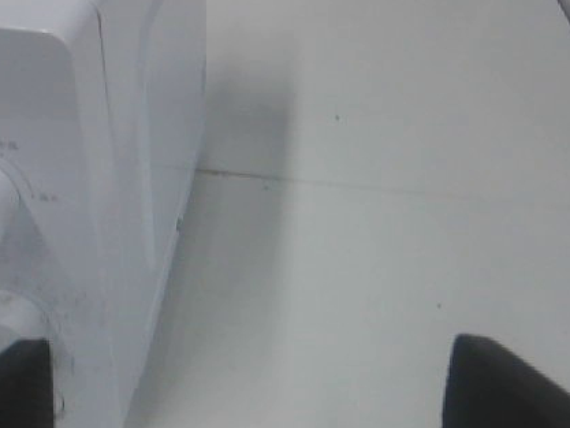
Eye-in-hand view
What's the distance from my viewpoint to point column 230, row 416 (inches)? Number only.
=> 16.0
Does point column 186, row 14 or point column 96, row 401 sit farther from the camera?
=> point column 186, row 14
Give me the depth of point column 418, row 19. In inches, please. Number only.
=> 32.3
